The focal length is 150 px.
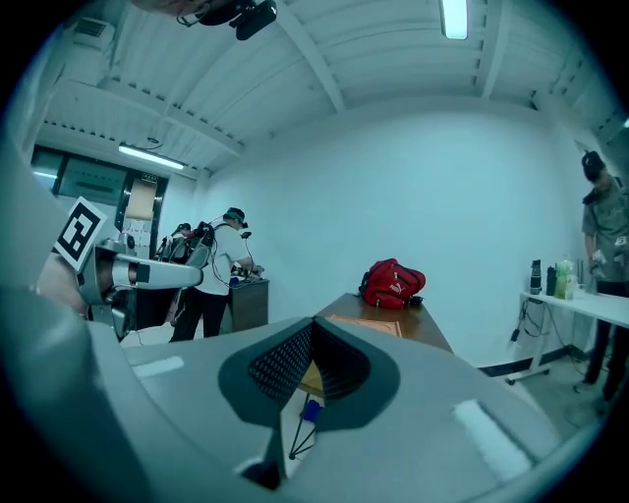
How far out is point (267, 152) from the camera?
1.872 m

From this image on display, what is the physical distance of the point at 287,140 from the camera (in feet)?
5.619

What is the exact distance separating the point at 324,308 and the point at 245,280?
1057 millimetres

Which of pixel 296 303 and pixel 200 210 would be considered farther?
pixel 200 210

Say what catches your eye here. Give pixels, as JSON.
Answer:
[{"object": "box", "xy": [378, 326]}]

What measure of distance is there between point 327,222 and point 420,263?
850 millimetres

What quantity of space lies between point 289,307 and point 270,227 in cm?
92.2

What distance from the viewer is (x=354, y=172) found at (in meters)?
1.266

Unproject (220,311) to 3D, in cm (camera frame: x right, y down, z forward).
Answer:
(-82.4, 55.7, 111.7)

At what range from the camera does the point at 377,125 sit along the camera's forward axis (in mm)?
1168

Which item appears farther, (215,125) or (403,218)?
(215,125)

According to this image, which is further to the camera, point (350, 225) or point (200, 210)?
point (200, 210)

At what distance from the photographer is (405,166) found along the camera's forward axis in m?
1.052

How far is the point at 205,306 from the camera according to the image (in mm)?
1035

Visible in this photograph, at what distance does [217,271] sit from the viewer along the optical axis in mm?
1095

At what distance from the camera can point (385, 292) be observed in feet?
2.738

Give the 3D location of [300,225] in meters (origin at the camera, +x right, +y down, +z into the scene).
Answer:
(-0.149, -0.234, 1.502)

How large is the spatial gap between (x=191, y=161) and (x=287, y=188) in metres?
2.678
